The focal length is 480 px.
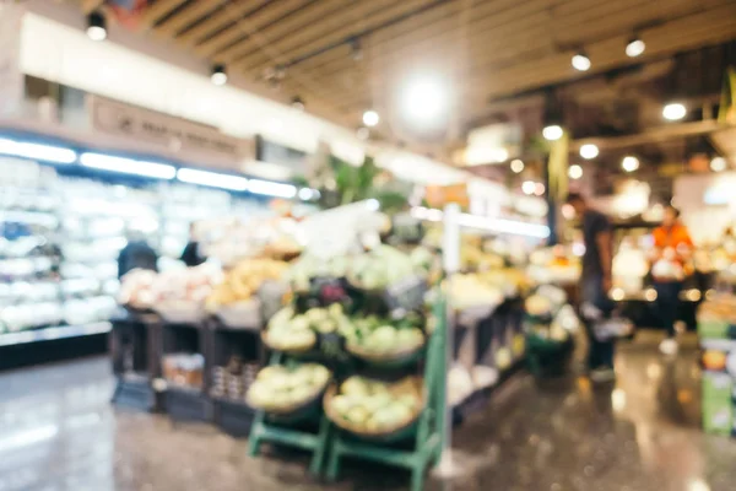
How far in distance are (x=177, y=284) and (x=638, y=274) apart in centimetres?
820

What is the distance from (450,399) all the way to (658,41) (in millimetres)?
4664

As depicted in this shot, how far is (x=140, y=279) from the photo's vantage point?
4.52 m

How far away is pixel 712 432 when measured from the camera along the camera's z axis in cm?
379

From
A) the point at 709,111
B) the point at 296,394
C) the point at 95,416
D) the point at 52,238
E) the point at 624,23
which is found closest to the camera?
the point at 296,394

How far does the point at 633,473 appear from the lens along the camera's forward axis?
9.96 feet

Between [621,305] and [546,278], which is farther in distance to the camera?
[621,305]

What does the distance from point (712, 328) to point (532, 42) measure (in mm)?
3552

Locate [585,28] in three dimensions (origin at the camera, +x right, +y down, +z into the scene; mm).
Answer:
(2320, -2307, 5133)

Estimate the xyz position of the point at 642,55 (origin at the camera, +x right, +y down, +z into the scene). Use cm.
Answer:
(334, -231, 586)

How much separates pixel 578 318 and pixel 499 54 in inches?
232

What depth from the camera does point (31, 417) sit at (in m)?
3.98

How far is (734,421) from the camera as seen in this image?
3744 mm

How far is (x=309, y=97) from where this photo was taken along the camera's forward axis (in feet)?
25.8

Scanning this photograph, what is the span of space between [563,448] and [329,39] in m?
4.74

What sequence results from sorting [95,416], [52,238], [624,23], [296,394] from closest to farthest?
[296,394]
[95,416]
[624,23]
[52,238]

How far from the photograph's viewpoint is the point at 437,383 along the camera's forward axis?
329 cm

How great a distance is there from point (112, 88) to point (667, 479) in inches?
264

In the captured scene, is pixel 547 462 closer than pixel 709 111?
Yes

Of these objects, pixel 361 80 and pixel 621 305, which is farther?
pixel 621 305

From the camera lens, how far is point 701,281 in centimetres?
861

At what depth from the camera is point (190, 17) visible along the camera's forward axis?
5195mm

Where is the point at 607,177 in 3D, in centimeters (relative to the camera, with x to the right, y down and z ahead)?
(643, -183, 1291)
